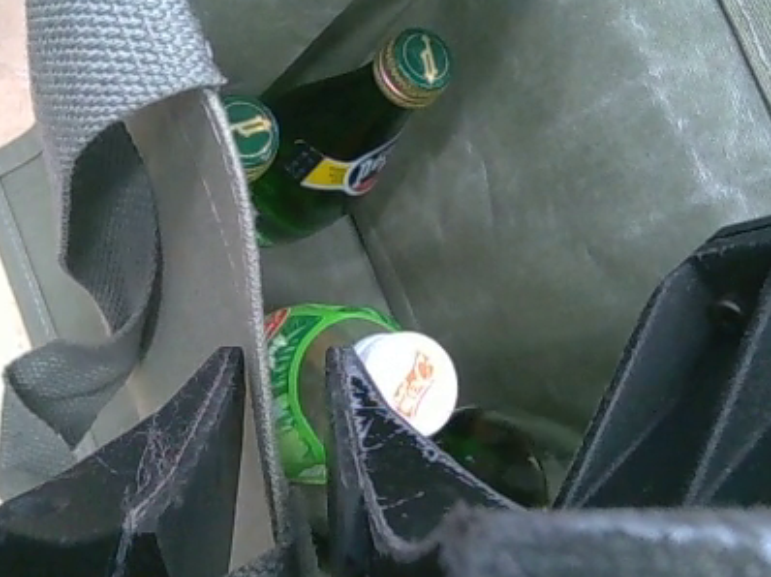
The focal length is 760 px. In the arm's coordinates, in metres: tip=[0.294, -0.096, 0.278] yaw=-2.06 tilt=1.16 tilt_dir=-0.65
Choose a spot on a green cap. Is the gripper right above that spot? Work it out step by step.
Green cap: at (254, 128)
Where the gripper would land: (118, 426)
Offset right in the picture ~ 0.013 m
Offset up in the picture ~ 0.084 m
Picture right, in the arm's axes = (cos(yaw), sin(yaw)) = (cos(-2.06), sin(-2.06)) = (-0.470, -0.883)
Picture up, in the arm's axes = (-sin(yaw), cos(yaw)) = (0.883, -0.470)
Move = offset right * picture right + offset up * picture up = 0.013 * (-0.470, -0.883) + 0.084 * (0.883, -0.470) = (0.068, -0.051) m
New position = tip + move = (0.294, -0.096) + (0.068, -0.051) = (0.362, -0.147) m
Distance to move = sqrt(0.068**2 + (-0.051)**2) = 0.085 m
Lined up (within 0.02 m)? 0.085 >= 0.02, so no
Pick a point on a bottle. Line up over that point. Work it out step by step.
Bottle: at (341, 122)
Where the gripper would land: (118, 426)
Offset right in the picture ~ 0.064 m
Offset up in the picture ~ 0.118 m
Picture right, in the arm's axes = (cos(yaw), sin(yaw)) = (cos(-2.06), sin(-2.06)) = (-0.470, -0.883)
Picture up, in the arm's axes = (-sin(yaw), cos(yaw)) = (0.883, -0.470)
Move = offset right * picture right + offset up * picture up = 0.064 * (-0.470, -0.883) + 0.118 * (0.883, -0.470) = (0.074, -0.112) m
New position = tip + move = (0.294, -0.096) + (0.074, -0.112) = (0.368, -0.208) m
Distance to move = sqrt(0.074**2 + (-0.112)**2) = 0.134 m
Lined up to begin with (within 0.02 m)? 0.134 >= 0.02, so no
